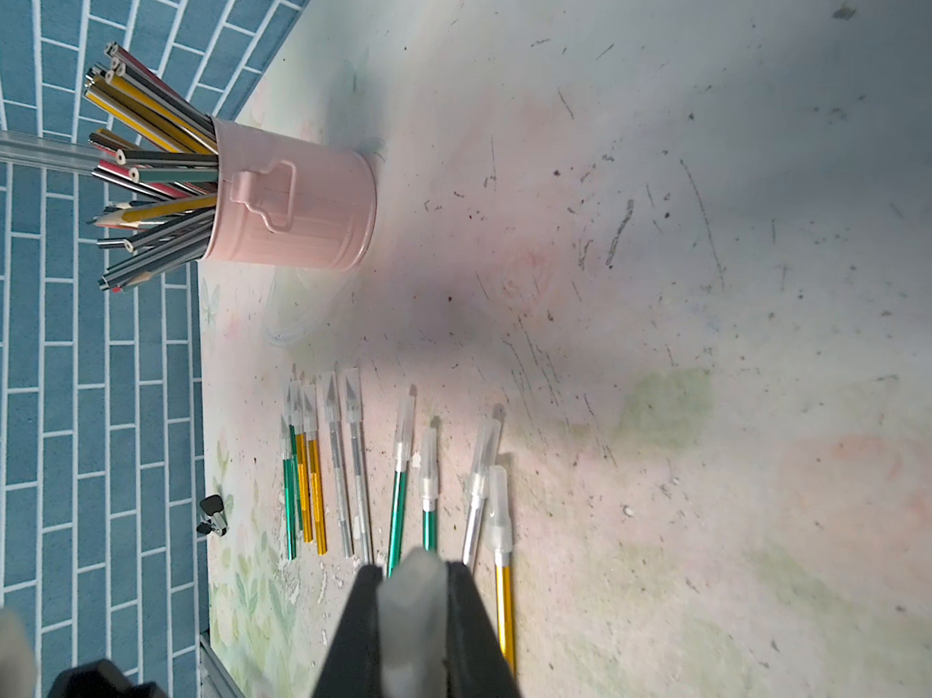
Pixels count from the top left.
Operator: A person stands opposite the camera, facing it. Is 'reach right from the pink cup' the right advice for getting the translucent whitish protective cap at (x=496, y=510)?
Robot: no
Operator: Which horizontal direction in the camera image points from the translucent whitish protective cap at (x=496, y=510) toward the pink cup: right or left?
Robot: left
